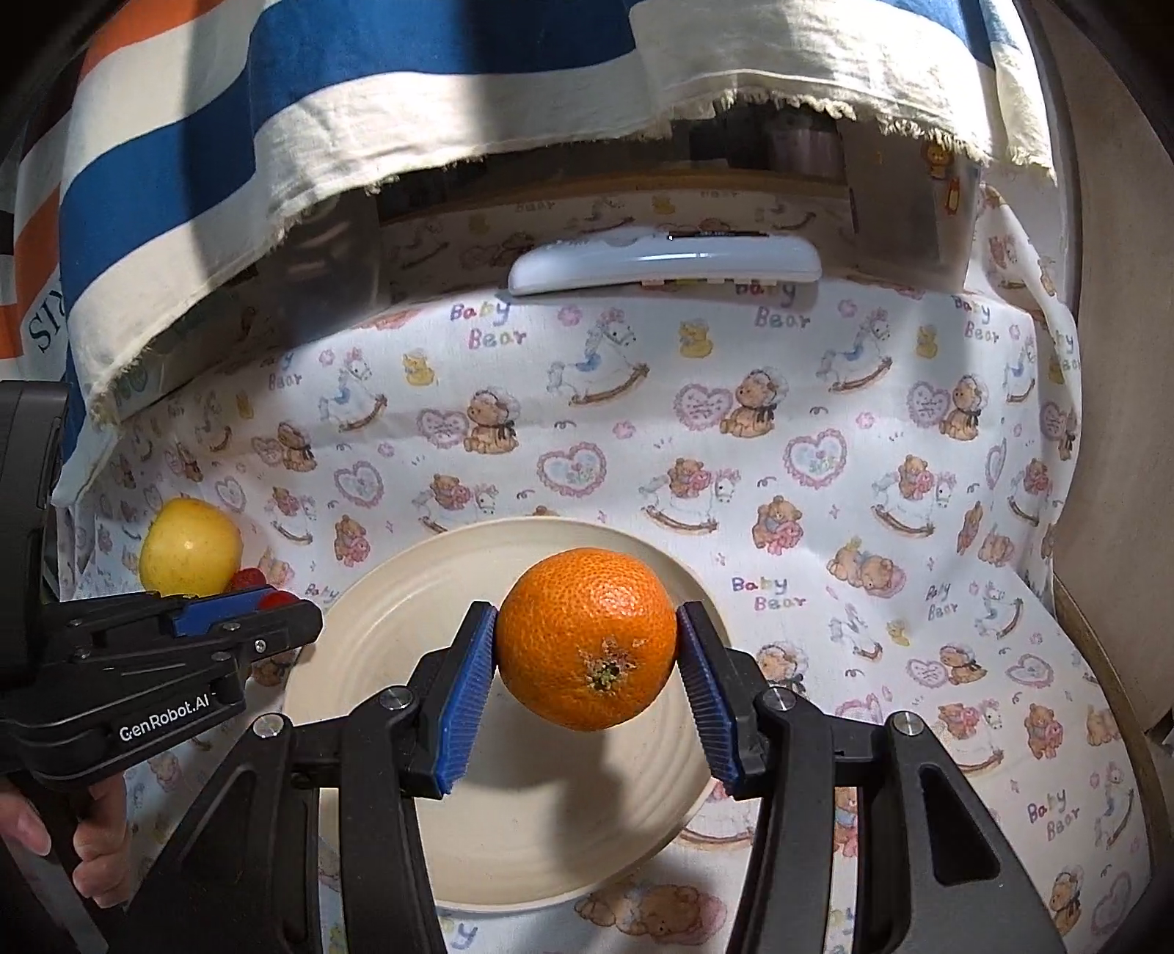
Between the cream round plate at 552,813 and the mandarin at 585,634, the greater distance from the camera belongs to the cream round plate.
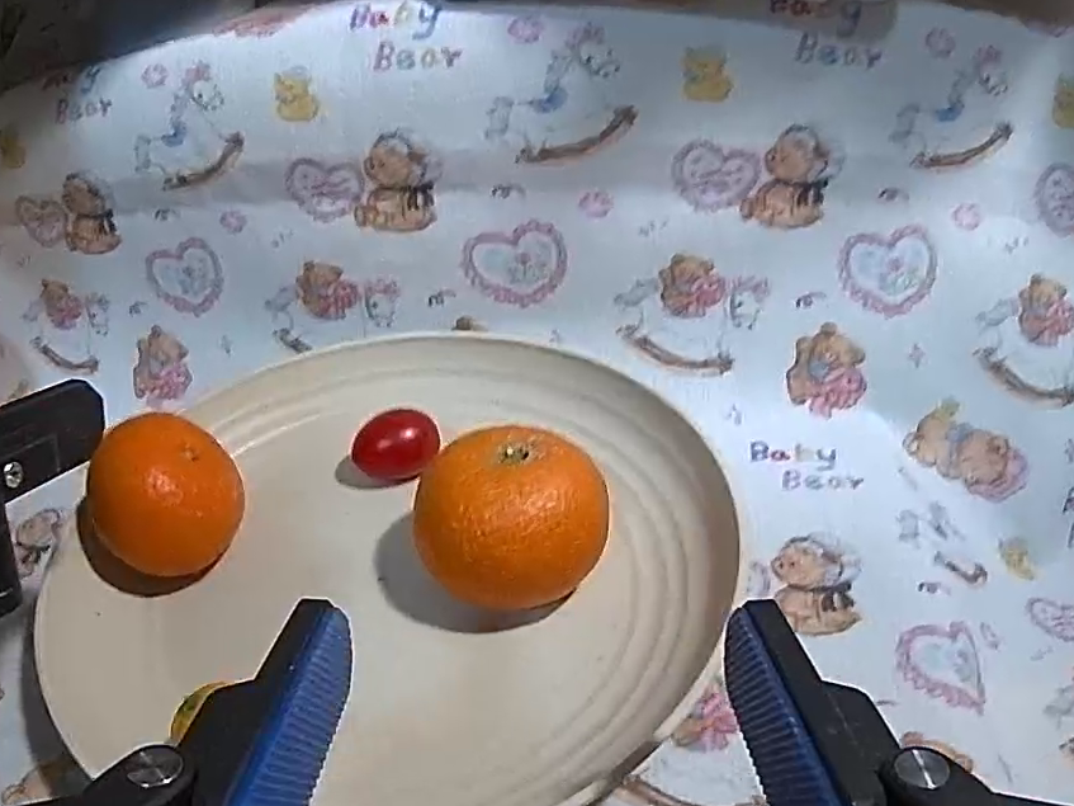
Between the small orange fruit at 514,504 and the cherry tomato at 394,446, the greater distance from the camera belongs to the cherry tomato.
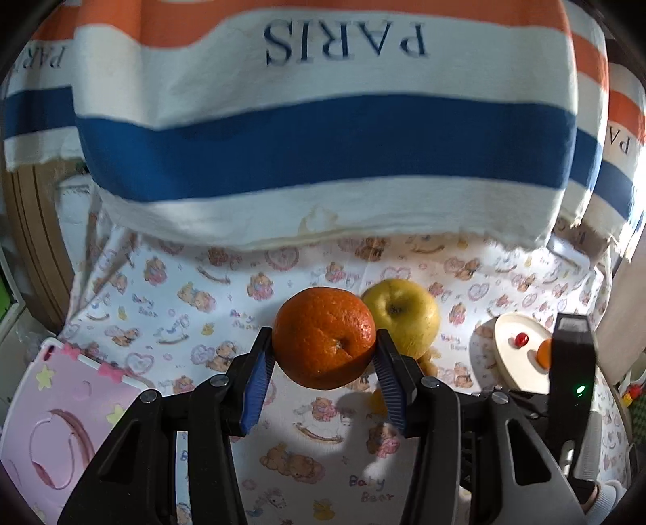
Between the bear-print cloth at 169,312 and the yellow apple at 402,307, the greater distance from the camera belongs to the bear-print cloth.
